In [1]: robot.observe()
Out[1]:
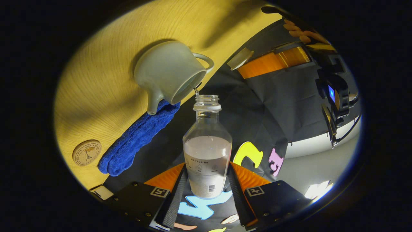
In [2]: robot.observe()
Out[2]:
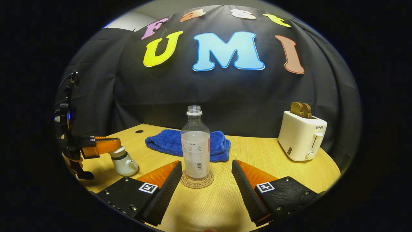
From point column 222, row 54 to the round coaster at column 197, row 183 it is 618 mm.
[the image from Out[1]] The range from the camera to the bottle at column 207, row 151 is 99 mm.
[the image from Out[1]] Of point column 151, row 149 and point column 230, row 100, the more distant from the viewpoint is point column 230, row 100.
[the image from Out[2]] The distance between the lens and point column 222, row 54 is 435 mm.
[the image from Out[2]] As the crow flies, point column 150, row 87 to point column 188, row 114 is 626 mm.
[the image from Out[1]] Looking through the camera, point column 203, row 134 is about 105 mm away.
